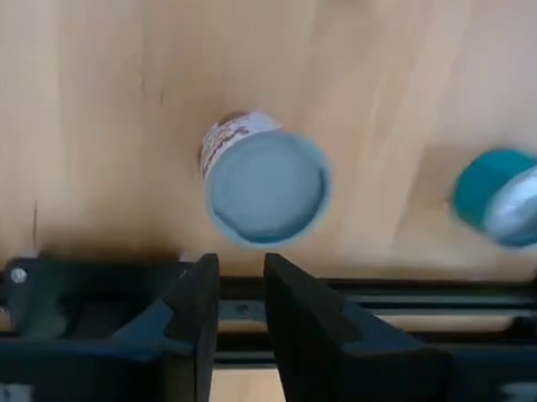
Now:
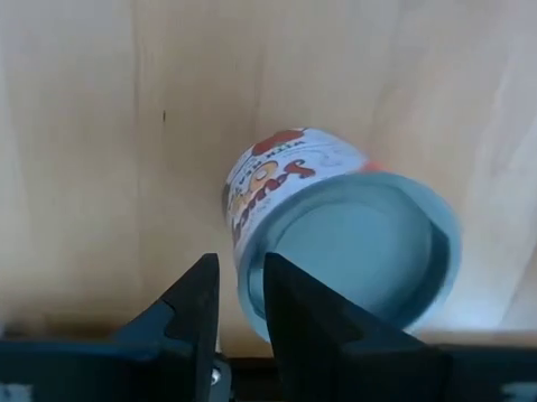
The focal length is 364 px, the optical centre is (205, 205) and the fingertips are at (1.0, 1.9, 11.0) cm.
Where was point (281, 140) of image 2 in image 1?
[235, 117]
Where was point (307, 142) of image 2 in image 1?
[250, 118]
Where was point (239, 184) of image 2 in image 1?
[208, 142]
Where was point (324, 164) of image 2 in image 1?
[256, 127]
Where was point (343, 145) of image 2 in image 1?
[269, 119]
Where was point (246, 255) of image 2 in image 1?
[209, 184]
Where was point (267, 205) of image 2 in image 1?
[221, 150]
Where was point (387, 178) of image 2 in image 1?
[288, 135]
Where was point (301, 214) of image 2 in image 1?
[240, 156]
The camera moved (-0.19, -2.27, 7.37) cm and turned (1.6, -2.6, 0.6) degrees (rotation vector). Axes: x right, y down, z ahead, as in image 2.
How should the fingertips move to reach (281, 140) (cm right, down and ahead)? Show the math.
Same point in image 1: (235, 117)
Lens distortion: small
Without the rotation = (235, 117) rotated by (-1.6, 2.6, -0.6) degrees = (251, 127)
Shift in x = 251 − 281 = -30 px
Pixels from centre = 251 − 205 = 46 px
Depth = (focal length × move right − pixels from centre × move ahead) / shift = (364 × (-0.19) − 46 × 7.37) / (-30) = (-69.16 − 339.02) / (-30) = -408.18 / (-30) = 13.6 cm
Right of the camera = (x − centre x) × depth / focal length = (281 − 205) × 13.6 / 364 = 2.8 cm
Down from the camera = (y − centre y) × depth / focal length = (140 − 205) × 13.6 / 364 = -2.4 cm
Offset = (right, down, depth) − fingertips = (2.8, -2.4, 13.6) − (1.0, 1.9, 11.0) = (1.8, -4.3, 2.6) cm
Between the fingers? no
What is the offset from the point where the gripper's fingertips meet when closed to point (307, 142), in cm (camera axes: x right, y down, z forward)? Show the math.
Same point in image 1: (250, 118)
Lens distortion: small
Without the rotation = (250, 118) rotated by (-1.6, 2.6, -0.6) degrees = (266, 128)
Shift in x = 266 − 307 = -41 px
Pixels from centre = 266 − 205 = 61 px
Depth = (focal length × move right − pixels from centre × move ahead) / shift = (364 × (-0.19) − 61 × 7.37) / (-41) = (-69.16 − 449.57) / (-41) = -518.73 / (-41) = 12.7 cm
Right of the camera = (x − centre x) × depth / focal length = (307 − 205) × 12.7 / 364 = 3.6 cm
Down from the camera = (y − centre y) × depth / focal length = (142 − 205) × 12.7 / 364 = -2.2 cm
Offset = (right, down, depth) − fingertips = (3.6, -2.2, 12.7) − (1.0, 1.9, 11.0) = (2.6, -4.1, 1.7) cm
Between the fingers? no
